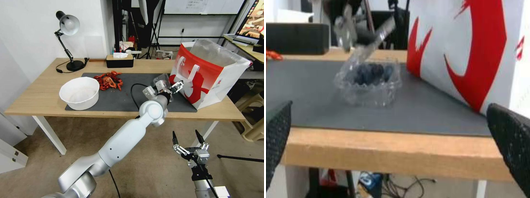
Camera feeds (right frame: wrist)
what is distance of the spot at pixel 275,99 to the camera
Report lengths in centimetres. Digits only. 36.4
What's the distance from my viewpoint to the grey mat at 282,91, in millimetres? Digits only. 399
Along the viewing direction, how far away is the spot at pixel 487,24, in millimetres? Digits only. 326
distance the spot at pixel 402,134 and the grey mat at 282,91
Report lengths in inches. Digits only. 9.6
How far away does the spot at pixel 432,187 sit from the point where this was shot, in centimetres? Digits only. 156.7
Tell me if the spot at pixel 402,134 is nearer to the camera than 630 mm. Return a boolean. true
